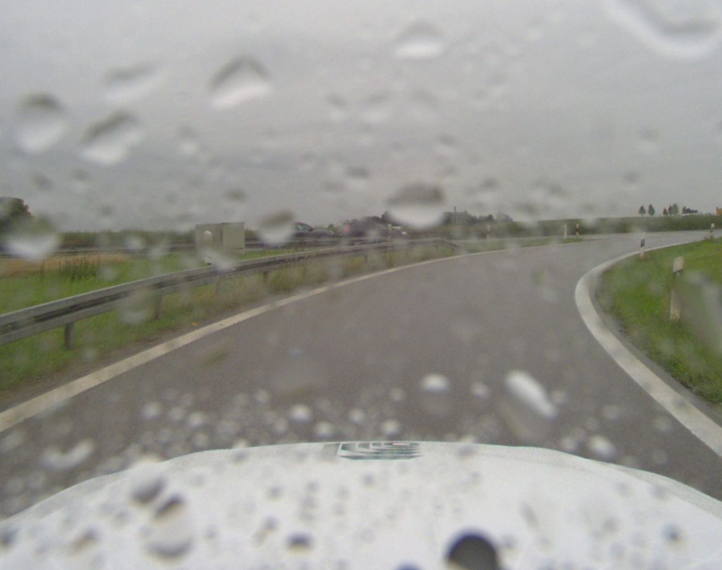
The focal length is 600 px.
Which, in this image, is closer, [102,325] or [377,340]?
[377,340]

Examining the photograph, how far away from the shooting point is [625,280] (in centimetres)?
1389

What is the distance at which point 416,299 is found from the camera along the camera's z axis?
11.3 m

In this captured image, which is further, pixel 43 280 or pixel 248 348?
pixel 43 280

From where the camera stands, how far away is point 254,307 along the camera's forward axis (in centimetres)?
1021

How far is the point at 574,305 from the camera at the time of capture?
1061 cm

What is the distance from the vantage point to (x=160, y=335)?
7.66 metres

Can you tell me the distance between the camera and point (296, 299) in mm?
11057

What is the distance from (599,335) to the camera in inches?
315

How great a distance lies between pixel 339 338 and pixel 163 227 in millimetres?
37253

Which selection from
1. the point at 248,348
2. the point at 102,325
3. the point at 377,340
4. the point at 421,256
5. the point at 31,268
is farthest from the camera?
the point at 421,256

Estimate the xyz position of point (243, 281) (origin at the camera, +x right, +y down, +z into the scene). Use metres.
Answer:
(-2.43, -0.09, 12.41)

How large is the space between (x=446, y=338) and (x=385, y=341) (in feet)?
2.62

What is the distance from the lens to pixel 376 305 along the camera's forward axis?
10402mm

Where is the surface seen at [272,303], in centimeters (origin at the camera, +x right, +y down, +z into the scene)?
(-155, 29, 1050)

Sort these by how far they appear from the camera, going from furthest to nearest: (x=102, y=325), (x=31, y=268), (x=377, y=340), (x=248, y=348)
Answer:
(x=31, y=268), (x=102, y=325), (x=377, y=340), (x=248, y=348)

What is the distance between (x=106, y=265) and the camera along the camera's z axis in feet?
58.5

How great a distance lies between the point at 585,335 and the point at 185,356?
16.6 feet

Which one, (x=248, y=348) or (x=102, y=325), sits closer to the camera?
(x=248, y=348)

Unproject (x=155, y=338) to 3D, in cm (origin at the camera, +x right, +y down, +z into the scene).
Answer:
(-251, 62, 743)

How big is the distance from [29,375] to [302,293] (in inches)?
256

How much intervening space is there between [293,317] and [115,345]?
264 cm

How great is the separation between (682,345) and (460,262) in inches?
507
